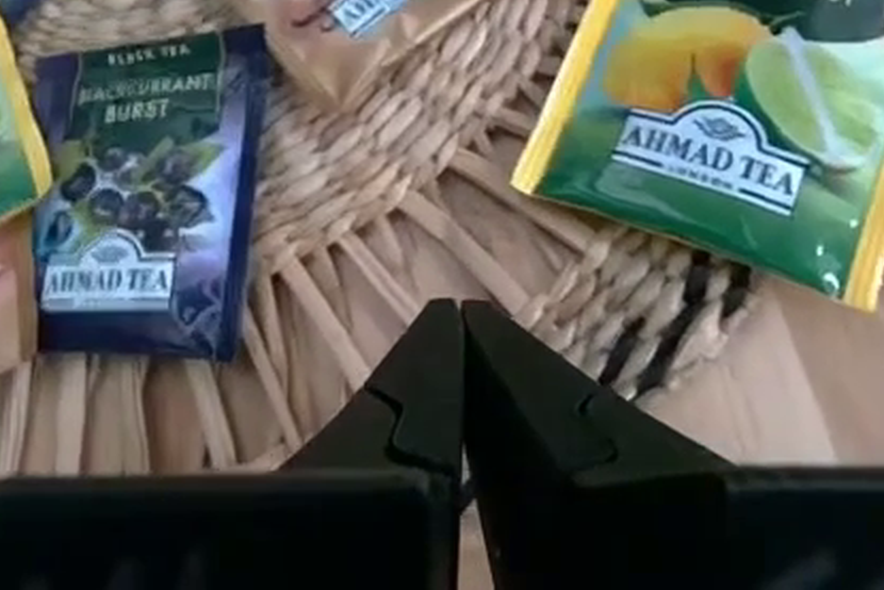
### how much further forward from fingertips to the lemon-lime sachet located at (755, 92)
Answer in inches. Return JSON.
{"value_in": 1.3}

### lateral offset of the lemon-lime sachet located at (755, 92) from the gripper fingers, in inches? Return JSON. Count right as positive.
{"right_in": 2.2}

